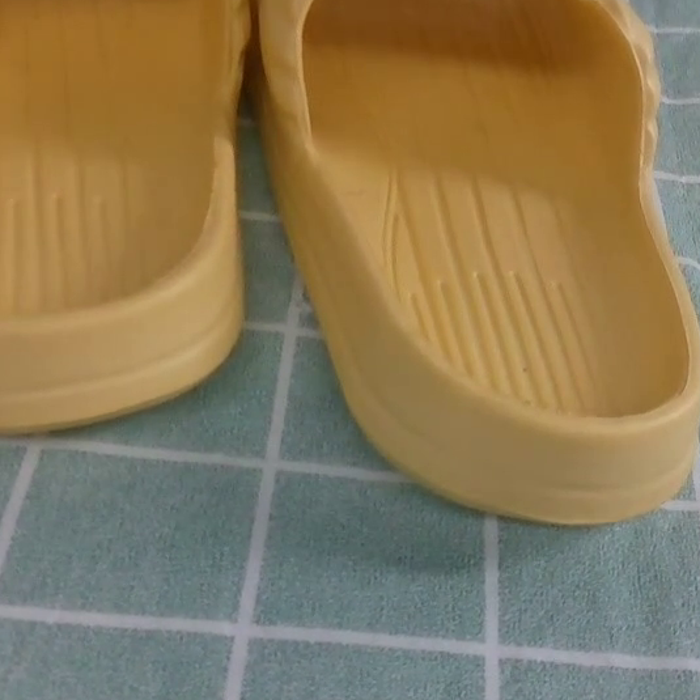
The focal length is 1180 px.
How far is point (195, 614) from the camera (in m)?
0.219
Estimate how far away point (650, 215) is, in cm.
28.6
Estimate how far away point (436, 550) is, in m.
0.237
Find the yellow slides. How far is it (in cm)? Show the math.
Position in the image: (475, 266)
Endpoints: (284, 226), (653, 163)
Size in the image = √((653 - 284)² + (226 - 163)²) = 374 px
Physical size ≈ 9.3 cm
Distance = focal length × physical size / size in the image = 1180 × 9.3 / 374 = 29.3 cm
